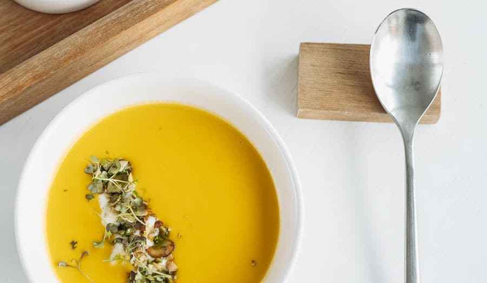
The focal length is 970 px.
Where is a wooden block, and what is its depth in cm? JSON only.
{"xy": [342, 85], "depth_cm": 55.9}
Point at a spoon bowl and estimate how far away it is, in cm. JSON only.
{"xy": [407, 64], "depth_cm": 56.2}
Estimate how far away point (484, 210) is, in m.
0.569
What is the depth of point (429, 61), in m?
0.561
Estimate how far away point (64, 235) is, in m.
0.546
